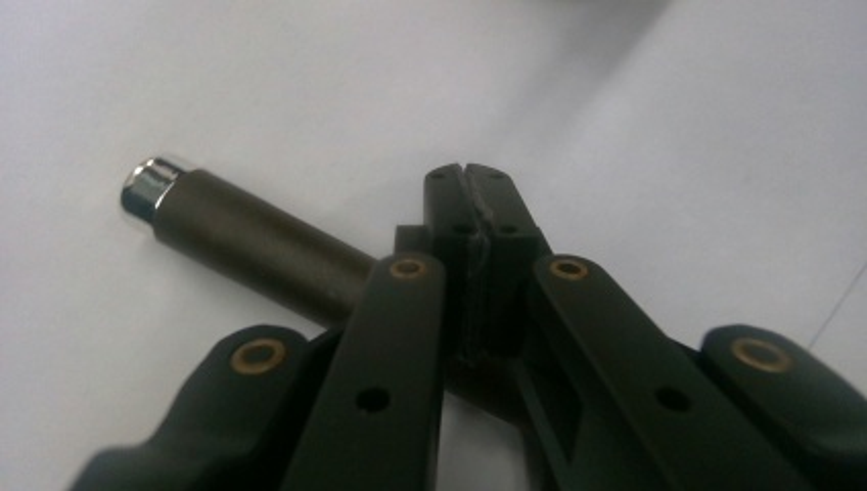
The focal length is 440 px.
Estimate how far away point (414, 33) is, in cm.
11.7
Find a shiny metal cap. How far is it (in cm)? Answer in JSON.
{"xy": [148, 183], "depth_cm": 10.1}
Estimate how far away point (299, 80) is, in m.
0.113
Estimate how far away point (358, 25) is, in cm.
11.6
